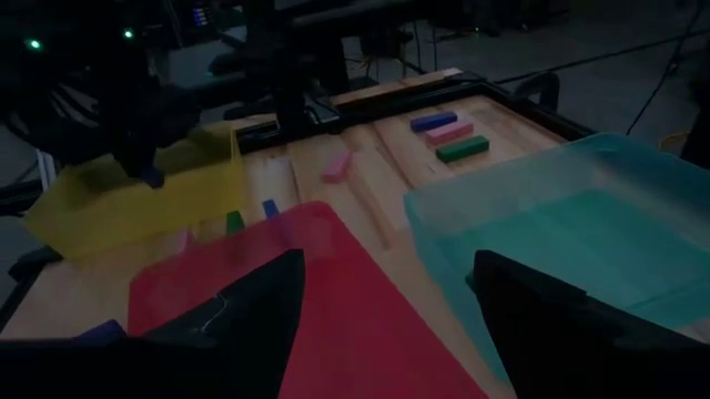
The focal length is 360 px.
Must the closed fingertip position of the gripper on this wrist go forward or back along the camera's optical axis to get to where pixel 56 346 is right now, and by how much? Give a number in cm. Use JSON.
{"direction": "back", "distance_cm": 7.4}

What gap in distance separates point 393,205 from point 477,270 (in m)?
0.34

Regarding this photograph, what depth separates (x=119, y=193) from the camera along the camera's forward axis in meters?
0.56

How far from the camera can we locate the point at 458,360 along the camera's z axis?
10.86 inches

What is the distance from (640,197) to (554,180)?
86 mm

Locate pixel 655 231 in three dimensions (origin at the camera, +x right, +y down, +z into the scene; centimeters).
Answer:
(29.0, 3.0, 34.9)

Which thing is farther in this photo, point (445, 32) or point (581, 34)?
point (445, 32)

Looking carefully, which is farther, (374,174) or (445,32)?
(445,32)

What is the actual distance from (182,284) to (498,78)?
10.518 feet

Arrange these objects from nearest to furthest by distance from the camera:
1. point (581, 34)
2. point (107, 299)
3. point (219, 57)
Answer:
point (107, 299) → point (219, 57) → point (581, 34)

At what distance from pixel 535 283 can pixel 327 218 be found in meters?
0.28

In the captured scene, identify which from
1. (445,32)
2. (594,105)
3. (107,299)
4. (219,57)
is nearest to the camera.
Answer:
(107,299)

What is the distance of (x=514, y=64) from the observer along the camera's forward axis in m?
3.20

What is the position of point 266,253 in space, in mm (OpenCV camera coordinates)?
(-92, 53, 363)

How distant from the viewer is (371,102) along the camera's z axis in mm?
698

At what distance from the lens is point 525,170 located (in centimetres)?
38.4

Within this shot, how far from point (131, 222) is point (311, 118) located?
33.1cm

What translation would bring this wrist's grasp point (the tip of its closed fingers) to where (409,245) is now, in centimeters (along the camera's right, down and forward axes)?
(4.5, 2.9, 27.8)

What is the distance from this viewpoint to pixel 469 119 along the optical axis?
60.7cm

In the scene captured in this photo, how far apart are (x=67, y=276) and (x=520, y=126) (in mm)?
650

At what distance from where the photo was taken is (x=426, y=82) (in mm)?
761

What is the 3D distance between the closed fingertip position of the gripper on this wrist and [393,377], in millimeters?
198

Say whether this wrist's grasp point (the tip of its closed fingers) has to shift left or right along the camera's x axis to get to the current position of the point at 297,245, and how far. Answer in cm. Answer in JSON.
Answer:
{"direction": "left", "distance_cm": 7.3}

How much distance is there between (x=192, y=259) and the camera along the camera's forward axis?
33.0cm

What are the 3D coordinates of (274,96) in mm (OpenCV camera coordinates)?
(-142, -176, 609)

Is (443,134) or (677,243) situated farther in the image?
(443,134)

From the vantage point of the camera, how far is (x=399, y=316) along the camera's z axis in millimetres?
307
